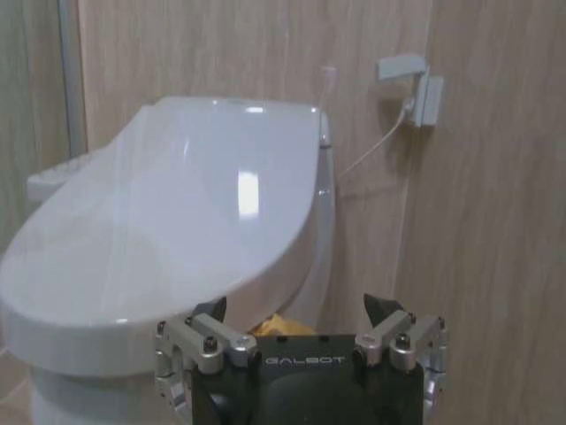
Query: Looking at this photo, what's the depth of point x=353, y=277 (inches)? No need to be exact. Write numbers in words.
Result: Thirty-four inches
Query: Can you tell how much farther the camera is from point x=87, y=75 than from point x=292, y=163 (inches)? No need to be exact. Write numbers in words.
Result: Fifteen inches
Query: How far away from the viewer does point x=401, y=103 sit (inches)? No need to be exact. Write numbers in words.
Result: Thirty-two inches
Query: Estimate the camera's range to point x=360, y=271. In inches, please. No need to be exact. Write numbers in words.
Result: Thirty-three inches
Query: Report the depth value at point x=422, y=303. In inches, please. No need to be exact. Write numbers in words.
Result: Twenty-five inches
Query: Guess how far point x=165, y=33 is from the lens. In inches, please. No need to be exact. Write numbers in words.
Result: Thirty-two inches
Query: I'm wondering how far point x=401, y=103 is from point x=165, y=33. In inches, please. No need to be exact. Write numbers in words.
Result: Twenty-eight inches
